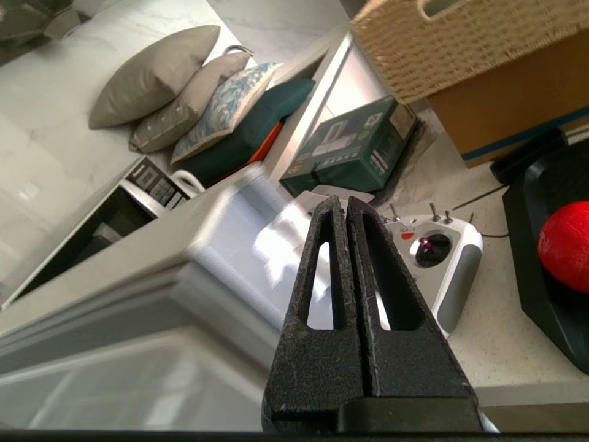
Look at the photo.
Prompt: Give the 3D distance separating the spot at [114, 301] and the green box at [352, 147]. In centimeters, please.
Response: 65.6 cm

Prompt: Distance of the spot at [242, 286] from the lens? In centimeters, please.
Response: 18.9 cm

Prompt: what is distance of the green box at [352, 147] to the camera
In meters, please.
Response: 0.803 m

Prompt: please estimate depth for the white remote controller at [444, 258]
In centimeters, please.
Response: 47.7 cm

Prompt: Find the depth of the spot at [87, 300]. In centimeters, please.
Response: 23.1 cm

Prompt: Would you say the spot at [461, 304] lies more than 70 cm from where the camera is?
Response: no

